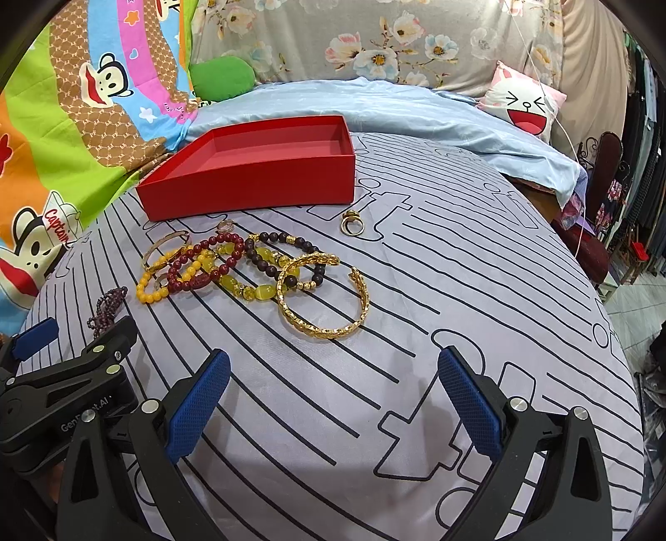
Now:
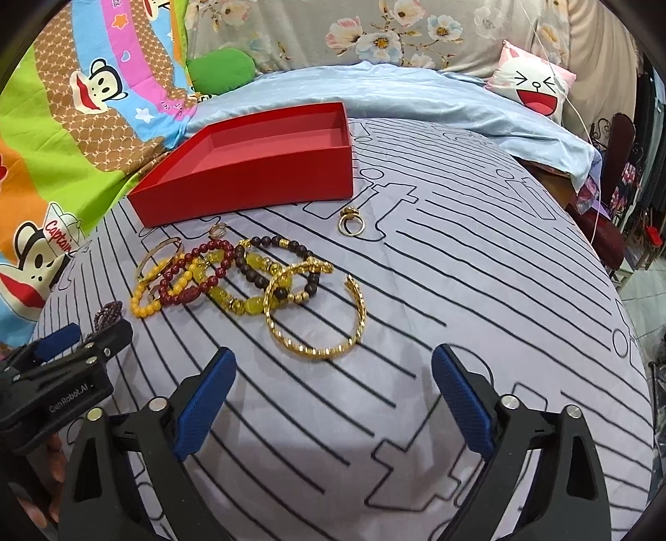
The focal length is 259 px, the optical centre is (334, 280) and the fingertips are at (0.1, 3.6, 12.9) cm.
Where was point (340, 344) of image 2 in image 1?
[347, 326]
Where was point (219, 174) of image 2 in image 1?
[226, 174]
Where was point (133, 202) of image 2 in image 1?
[140, 195]
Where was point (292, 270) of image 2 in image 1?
[302, 261]
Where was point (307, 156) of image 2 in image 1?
[311, 162]
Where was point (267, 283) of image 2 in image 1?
[278, 272]
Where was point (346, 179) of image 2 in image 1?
[348, 185]
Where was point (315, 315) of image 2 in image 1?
[321, 302]
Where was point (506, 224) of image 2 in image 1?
[493, 231]
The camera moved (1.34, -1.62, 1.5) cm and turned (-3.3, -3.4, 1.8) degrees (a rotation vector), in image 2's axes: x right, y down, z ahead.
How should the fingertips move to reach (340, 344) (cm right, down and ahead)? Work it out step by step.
In image 1: (347, 326)
Lens distortion: small
Without the rotation = (347, 326) rotated by (3.3, 3.4, -1.8) degrees = (364, 310)
Disparity in y = 310 − 344 = -34 px
Pixels from centre = 310 − 280 = 30 px
Depth = (focal length × move down − pixels from centre × move ahead) / disparity = (259 × (-1.62) − 30 × 1.5) / (-34) = (-419.58 − 45) / (-34) = -464.58 / (-34) = 13.7 cm
Right of the camera = (x − centre x) × depth / focal length = (340 − 334) × 13.7 / 259 = 0.3 cm
Down from the camera = (y − centre y) × depth / focal length = (344 − 280) × 13.7 / 259 = 3.4 cm
Offset = (right, down, depth) − fingertips = (0.3, 3.4, 13.7) − (0.1, 3.6, 12.9) = (0.2, -0.2, 0.8) cm
Between the fingers? maybe
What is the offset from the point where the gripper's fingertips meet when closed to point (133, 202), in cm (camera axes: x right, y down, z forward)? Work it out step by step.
In image 1: (140, 195)
Lens distortion: too large to triangulate
Depth ≈ 20.5 cm
Right of the camera ≈ -21.4 cm
Down from the camera ≈ -8.3 cm
Offset = (right, down, depth) − fingertips = (-21.4, -8.3, 20.5) − (0.1, 3.6, 12.9) = (-21.5, -11.9, 7.6) cm
Between the fingers? no
